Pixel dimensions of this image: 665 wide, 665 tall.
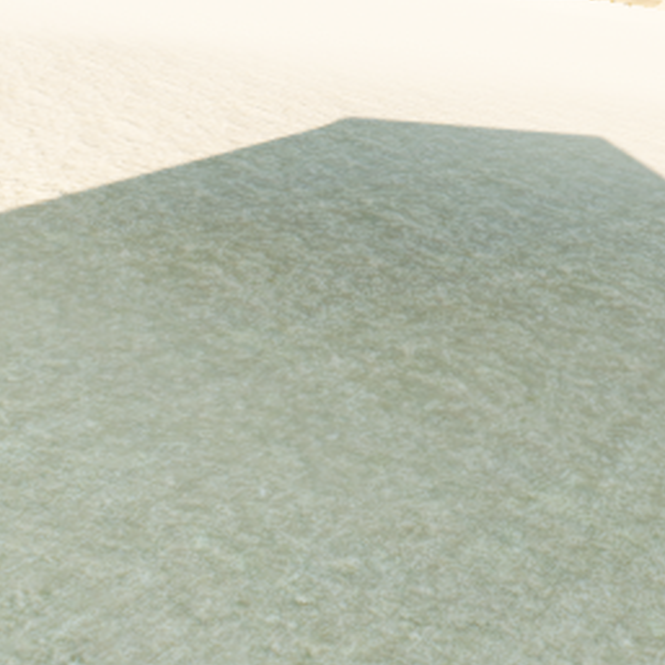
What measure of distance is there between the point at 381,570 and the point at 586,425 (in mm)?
2827

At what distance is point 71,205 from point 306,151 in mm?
5555

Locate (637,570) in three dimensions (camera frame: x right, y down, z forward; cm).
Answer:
(222, 164, 632)

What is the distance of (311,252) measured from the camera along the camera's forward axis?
1147 centimetres

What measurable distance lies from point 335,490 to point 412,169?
10.1 m

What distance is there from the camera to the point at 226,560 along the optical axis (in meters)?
6.18

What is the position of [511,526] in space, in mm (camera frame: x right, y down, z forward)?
(1377, 1399, 6661)

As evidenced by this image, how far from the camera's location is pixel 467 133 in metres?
19.4

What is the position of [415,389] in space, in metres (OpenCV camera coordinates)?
(0.83, 0.49, 8.37)

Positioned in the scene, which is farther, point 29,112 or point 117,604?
point 29,112

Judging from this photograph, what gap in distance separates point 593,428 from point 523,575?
222cm

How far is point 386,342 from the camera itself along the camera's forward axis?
9.21 meters

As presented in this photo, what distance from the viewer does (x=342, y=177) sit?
15.0 m

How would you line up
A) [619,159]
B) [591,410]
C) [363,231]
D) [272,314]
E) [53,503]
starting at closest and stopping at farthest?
[53,503]
[591,410]
[272,314]
[363,231]
[619,159]

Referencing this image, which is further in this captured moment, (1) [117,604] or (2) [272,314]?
(2) [272,314]

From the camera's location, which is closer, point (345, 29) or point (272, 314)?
point (272, 314)

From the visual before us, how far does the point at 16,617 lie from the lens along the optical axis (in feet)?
18.6

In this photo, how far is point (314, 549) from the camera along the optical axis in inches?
249

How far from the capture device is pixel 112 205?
12.6m

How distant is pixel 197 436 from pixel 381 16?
4683 centimetres

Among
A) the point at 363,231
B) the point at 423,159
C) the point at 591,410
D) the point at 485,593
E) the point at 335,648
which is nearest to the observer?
the point at 335,648

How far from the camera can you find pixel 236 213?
1270cm

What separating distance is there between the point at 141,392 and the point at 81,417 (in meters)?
0.61
